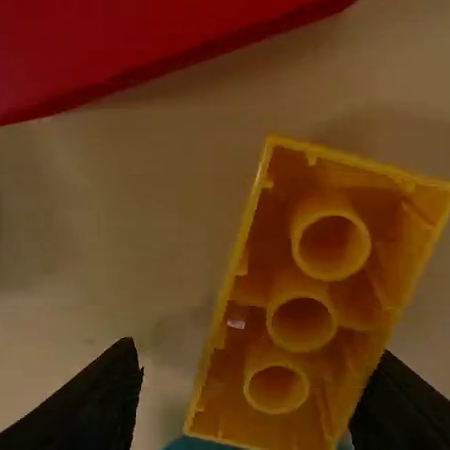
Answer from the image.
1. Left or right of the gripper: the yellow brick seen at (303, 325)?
Going by the photo, right.
